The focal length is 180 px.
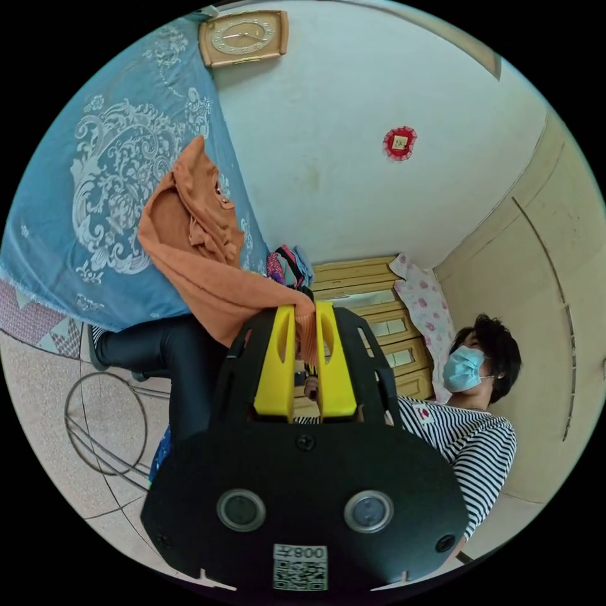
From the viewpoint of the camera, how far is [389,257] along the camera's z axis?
88.54 inches

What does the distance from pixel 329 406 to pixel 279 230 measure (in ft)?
5.692

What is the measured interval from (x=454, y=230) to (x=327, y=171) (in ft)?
6.792

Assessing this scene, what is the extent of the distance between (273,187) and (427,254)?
2.515 metres

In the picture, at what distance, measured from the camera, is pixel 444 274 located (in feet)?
8.818

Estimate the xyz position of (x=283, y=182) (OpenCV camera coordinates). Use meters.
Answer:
(-0.160, -0.933, 1.110)

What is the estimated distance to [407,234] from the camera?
6.130ft

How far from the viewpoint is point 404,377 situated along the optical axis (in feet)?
5.835

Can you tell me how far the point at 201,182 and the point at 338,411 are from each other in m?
0.700

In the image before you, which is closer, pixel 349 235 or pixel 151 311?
pixel 151 311

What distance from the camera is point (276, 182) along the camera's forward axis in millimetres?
1096

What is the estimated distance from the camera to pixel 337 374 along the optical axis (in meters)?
0.075

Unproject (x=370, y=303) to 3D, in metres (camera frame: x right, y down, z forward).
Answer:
(0.785, -0.078, 2.068)

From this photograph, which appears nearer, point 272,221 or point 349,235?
point 272,221

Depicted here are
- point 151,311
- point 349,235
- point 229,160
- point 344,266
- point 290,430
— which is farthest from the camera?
point 344,266

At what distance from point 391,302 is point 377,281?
12.07 inches

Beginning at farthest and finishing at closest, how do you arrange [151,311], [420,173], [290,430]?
[420,173] → [151,311] → [290,430]

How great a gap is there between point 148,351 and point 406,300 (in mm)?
2354

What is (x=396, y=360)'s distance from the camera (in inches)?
73.10

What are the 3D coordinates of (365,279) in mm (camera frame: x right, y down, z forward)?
(745, -371, 2126)

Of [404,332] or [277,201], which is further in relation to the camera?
[404,332]

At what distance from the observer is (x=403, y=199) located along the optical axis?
4.438 feet

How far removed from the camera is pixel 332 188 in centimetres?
122.0
